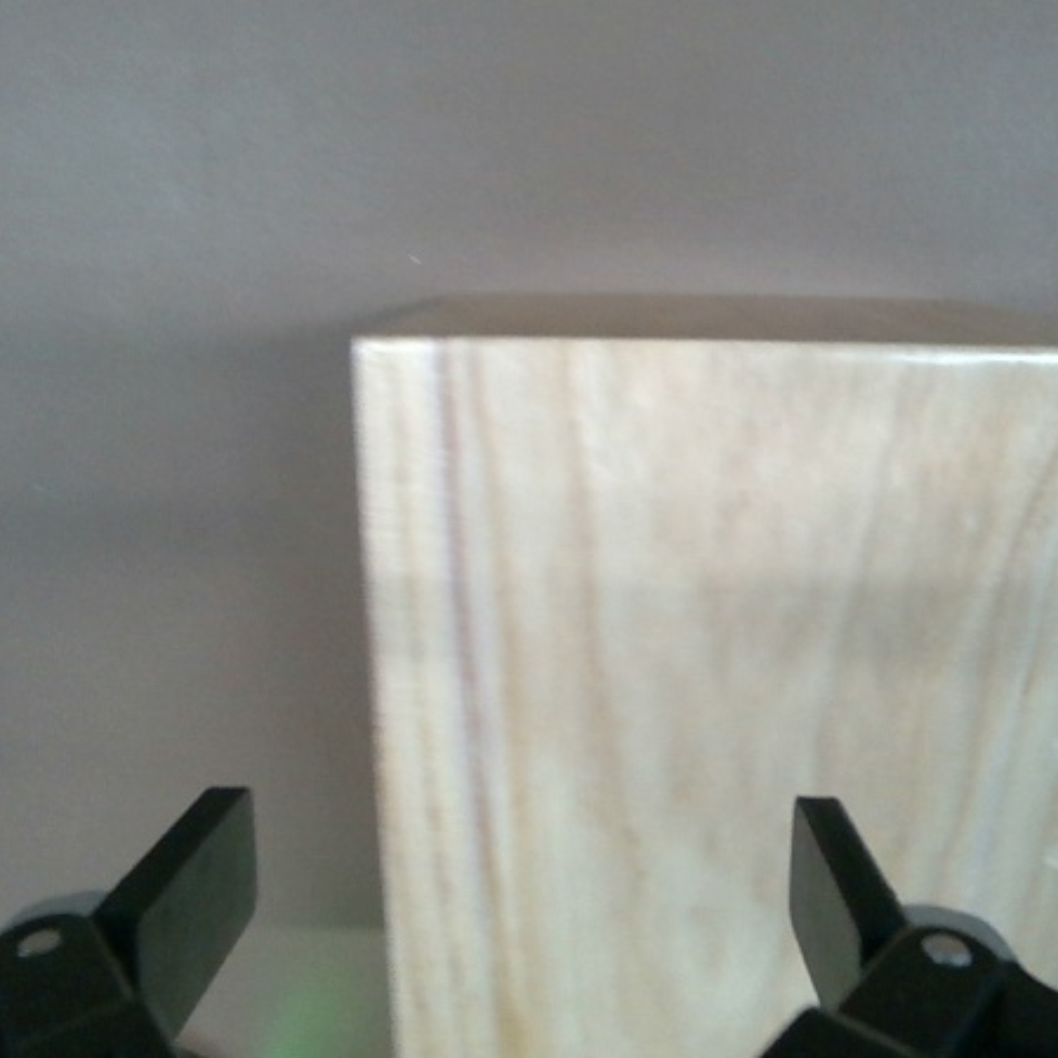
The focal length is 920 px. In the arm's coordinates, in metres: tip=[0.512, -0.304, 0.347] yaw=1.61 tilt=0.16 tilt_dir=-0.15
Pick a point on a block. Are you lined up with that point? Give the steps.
Block: at (712, 561)
Where the gripper would land: (563, 587)
Offset right in the picture: about 0.049 m
Offset up in the picture: about 0.008 m
Picture right, in the arm's axes = (cos(yaw), sin(yaw)) = (cos(1.61), sin(1.61)) = (-0.039, 0.999)
Picture up, in the arm's axes = (-sin(yaw), cos(yaw)) = (-0.999, -0.039)
Move = offset right * picture right + offset up * picture up = 0.049 * (-0.039, 0.999) + 0.008 * (-0.999, -0.039) = (-0.010, 0.049) m
Goal = tip + move = (0.512, -0.304) + (-0.010, 0.049) = (0.502, -0.255) m
Length of the move = sqrt((-0.010)^2 + 0.049^2) = 0.050 m
Lined up (within 0.02 m)? 0.050 >= 0.02, so no
